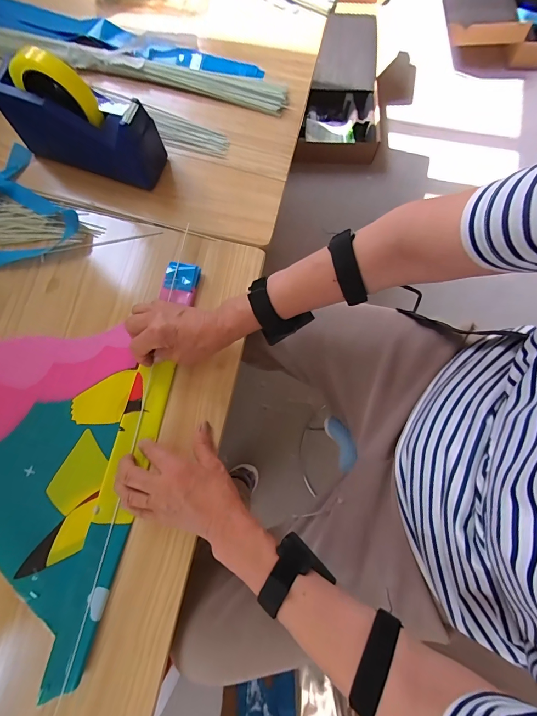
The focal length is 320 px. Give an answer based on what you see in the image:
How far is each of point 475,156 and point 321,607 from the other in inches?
56.05

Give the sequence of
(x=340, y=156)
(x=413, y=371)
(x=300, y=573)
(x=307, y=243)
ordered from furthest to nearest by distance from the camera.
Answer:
(x=307, y=243)
(x=340, y=156)
(x=413, y=371)
(x=300, y=573)

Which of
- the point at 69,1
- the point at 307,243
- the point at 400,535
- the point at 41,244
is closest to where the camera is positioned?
the point at 400,535

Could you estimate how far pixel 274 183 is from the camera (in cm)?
50.6

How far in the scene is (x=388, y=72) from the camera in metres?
1.155

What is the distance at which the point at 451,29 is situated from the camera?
1108 millimetres

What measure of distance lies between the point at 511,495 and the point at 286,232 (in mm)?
1140

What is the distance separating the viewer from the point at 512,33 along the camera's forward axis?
43.64 inches

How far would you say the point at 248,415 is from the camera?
3.121 feet

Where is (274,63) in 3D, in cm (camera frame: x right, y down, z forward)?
(1.0, -49.1, 55.4)

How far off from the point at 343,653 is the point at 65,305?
1.683 ft

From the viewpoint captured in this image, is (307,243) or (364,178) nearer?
(364,178)

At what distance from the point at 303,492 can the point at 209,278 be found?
677 millimetres

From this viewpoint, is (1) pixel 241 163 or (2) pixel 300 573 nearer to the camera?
(2) pixel 300 573

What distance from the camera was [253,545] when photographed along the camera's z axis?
12.63 inches

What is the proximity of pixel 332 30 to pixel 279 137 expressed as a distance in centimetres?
86.3

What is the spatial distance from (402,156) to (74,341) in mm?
1205

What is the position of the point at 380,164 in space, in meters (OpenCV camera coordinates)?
(0.368, -0.637, 1.090)

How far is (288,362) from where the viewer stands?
0.490m

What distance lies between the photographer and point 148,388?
0.430 meters

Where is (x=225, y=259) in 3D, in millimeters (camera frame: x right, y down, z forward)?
(-64, -147, 485)

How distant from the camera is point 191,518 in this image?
0.347 metres
